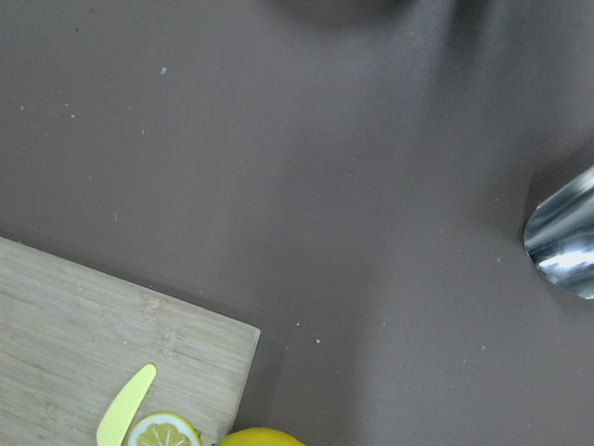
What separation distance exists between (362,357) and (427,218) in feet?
0.373

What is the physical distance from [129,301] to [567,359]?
0.324m

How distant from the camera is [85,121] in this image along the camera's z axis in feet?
1.198

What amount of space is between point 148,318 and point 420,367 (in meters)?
0.210

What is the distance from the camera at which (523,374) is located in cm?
30.1

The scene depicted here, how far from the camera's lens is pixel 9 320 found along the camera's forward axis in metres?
0.352

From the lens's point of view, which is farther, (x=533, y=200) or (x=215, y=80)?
(x=215, y=80)

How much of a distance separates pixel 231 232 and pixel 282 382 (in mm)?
122

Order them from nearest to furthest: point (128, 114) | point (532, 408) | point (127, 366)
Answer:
point (532, 408) < point (127, 366) < point (128, 114)

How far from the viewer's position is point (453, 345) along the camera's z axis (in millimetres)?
310

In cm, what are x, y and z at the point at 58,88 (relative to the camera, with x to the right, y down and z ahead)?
(-20.7, -11.5, 37.0)

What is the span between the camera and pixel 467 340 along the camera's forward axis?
1.012 ft

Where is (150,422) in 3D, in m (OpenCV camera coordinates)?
(-0.113, 0.154, 0.329)

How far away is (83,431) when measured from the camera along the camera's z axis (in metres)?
0.336

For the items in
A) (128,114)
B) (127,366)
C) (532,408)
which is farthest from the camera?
(128,114)

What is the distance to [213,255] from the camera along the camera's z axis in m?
0.342

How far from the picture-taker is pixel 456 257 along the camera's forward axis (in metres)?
0.311

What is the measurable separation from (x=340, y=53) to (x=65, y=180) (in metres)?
0.253

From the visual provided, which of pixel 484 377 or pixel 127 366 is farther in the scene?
pixel 127 366

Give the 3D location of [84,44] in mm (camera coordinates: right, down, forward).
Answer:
(-183, -152, 367)

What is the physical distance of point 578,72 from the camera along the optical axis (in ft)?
0.986

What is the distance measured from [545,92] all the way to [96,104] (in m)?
0.352
